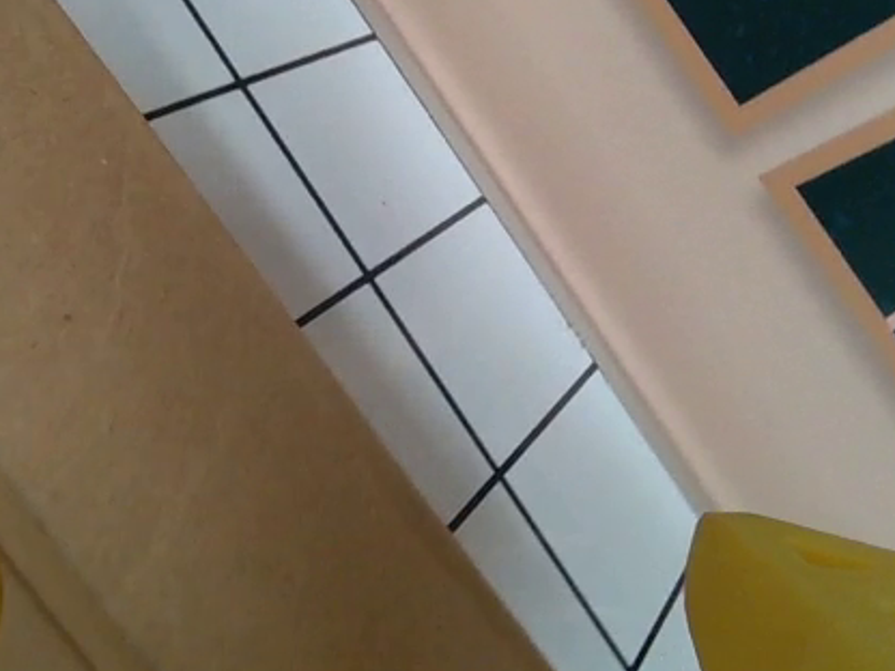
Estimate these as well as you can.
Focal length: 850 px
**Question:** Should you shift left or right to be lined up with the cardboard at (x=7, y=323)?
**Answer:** Left

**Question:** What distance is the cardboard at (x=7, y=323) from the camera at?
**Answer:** Roughly 104 millimeters

